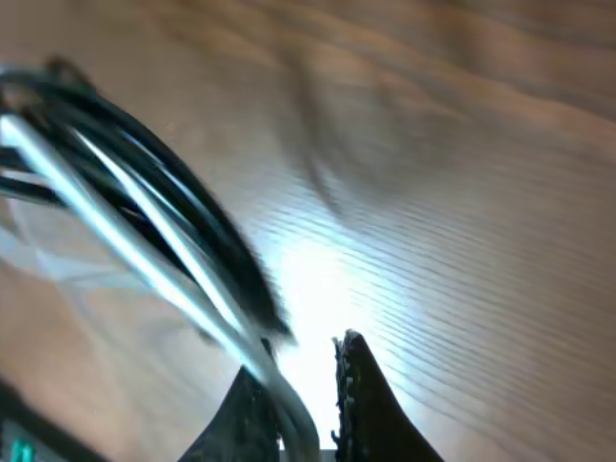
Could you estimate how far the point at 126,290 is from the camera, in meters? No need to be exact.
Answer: 0.33 m
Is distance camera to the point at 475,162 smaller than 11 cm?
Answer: no
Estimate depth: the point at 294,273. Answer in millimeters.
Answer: 274 mm
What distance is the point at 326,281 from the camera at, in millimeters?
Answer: 267 mm
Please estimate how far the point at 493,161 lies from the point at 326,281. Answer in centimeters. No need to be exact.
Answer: 12 cm
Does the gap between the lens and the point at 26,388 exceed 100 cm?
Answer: no
